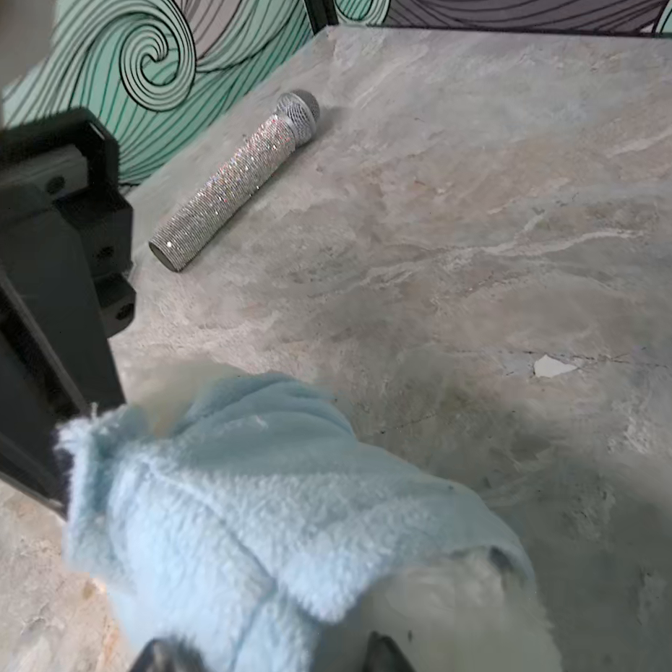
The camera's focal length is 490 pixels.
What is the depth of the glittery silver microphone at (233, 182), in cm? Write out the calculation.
Actual size ≈ 22.7 cm
Edge pixels: (161, 261), (314, 97)
Size in the image = √((314 - 161)² + (261 - 97)²) = 224 px
Depth = focal length × actual size / size in the image = 490 × 22.7 / 224 = 49.7 cm
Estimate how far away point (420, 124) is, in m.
0.47
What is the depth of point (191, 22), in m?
0.64
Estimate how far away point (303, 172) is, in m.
0.51
